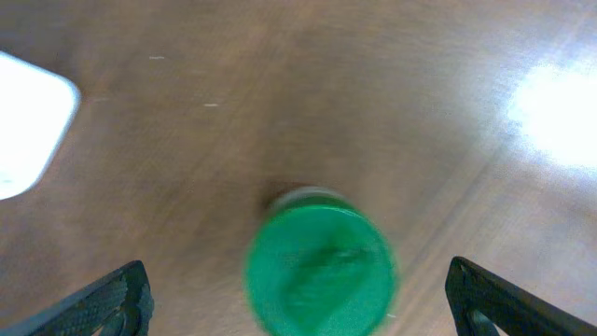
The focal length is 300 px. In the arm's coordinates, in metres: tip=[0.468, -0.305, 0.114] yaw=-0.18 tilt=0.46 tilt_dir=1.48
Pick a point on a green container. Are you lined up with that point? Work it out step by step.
Green container: at (305, 299)
Spot straight below the gripper: (304, 217)
Offset right in the picture ≈ 0.003 m
Offset up in the picture ≈ -0.025 m
Picture right, in the arm's axes = (cos(yaw), sin(yaw)) = (cos(-0.18), sin(-0.18)) = (0.984, -0.179)
Picture up, in the arm's axes = (-sin(yaw), cos(yaw)) = (0.179, 0.984)
Move = offset right × picture right + offset up × picture up = 0.003 × (0.984, -0.179) + (-0.025) × (0.179, 0.984) = (-0.002, -0.025) m
Goal = tip + move = (0.468, -0.305) + (-0.002, -0.025) = (0.466, -0.330) m
Length of the move = √((-0.002)² + (-0.025)²) = 0.025 m
Lined up (within 0.02 m)? 0.025 ≥ 0.02, so no
